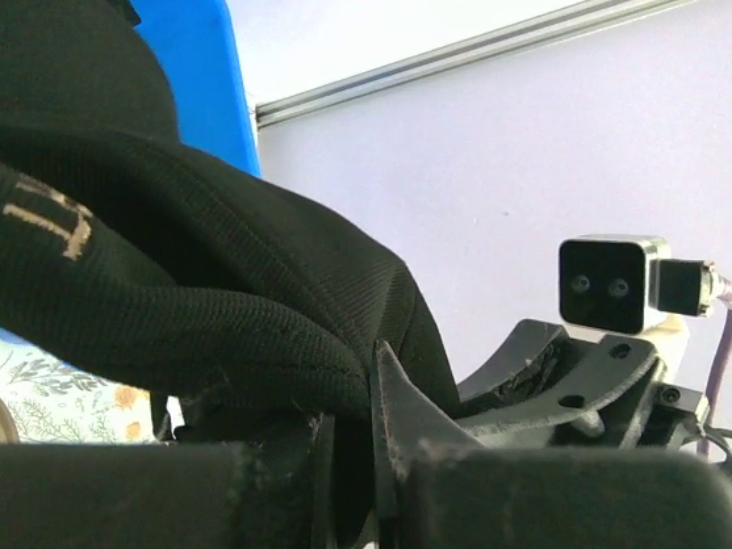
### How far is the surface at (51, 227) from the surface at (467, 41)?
About 31.0 in.

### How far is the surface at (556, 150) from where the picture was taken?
About 28.3 in.

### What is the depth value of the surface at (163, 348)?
About 3.3 in.

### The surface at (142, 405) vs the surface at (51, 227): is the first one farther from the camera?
Yes.

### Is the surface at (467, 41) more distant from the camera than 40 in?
No.

